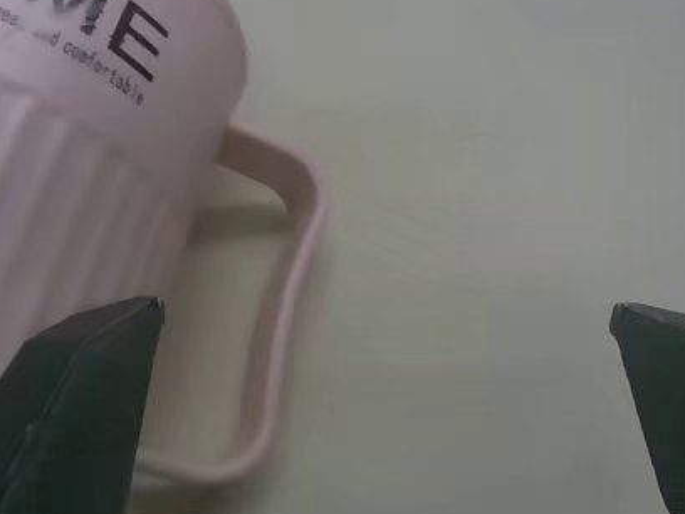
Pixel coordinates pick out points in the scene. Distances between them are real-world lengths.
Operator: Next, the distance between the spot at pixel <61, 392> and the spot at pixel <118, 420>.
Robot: The estimated distance from the spot at pixel <118, 420> to the spot at pixel <61, 392> is 15 millimeters.
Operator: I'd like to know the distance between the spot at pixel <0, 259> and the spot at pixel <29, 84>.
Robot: distance from the spot at pixel <0, 259> to the spot at pixel <29, 84> is roughly 28 millimeters
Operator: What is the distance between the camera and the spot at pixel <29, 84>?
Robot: In camera coordinates, the spot at pixel <29, 84> has a depth of 105 millimeters.
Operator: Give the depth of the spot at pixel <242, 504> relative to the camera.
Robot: The estimated depth of the spot at pixel <242, 504> from the camera is 136 millimeters.
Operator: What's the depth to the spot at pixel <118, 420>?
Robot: The camera depth at the spot at pixel <118, 420> is 80 millimeters.
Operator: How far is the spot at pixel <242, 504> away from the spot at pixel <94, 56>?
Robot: The real-world distance between the spot at pixel <242, 504> and the spot at pixel <94, 56> is approximately 91 millimeters.
